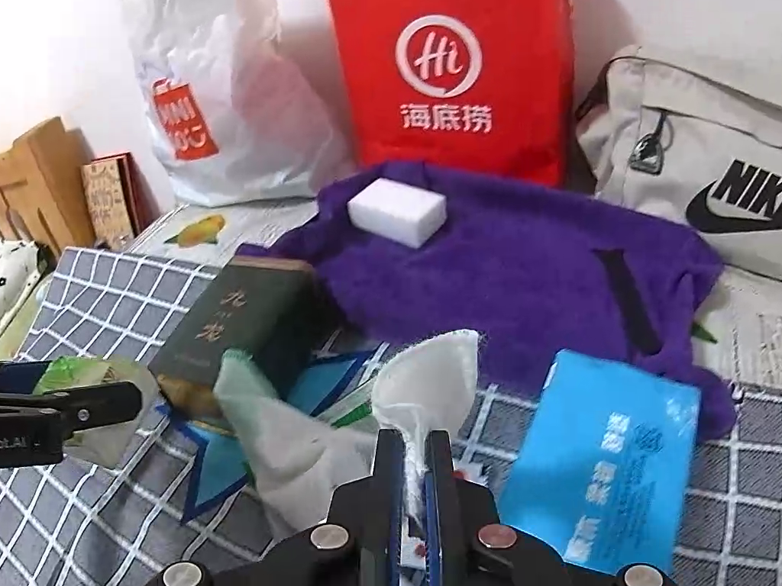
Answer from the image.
In a Cartesian frame with y pointing up over the image, would subtracting the y of the white tissue from the y of the white foam block near <399, 210> give a positive or negative number?
Answer: positive
If you ran np.flipud on the photo, which side would the purple towel near <518, 271> appear on, right or left?
Answer: right
To move the purple towel near <518, 271> off the picture by the shortest route, should it be slid right or left?
Answer: right
